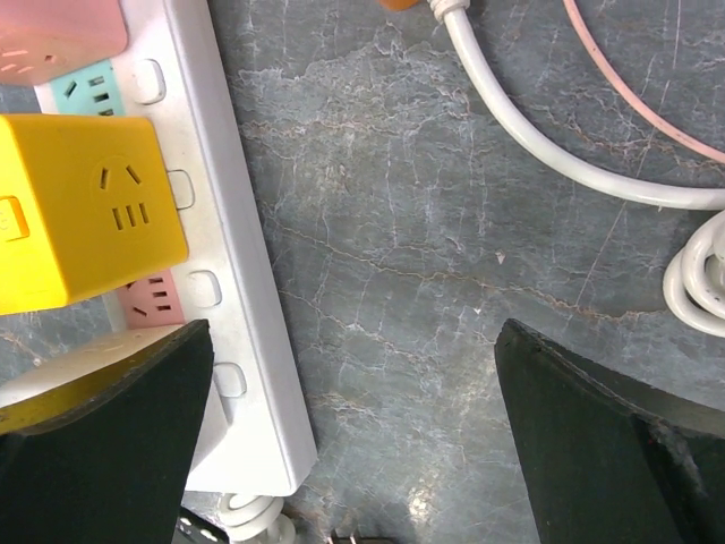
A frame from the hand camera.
Ranked by vertical place in the image, with rank 1 nearest the top edge, which of the plug at <39, 198> or the pink charger at <16, 42> has the higher-numbered rank? -> the plug
If a waterline drawn on the image rose steadily from its bottom edge, which of the pink charger at <16, 42> or the plug at <39, 198> would it reach last? -> the pink charger
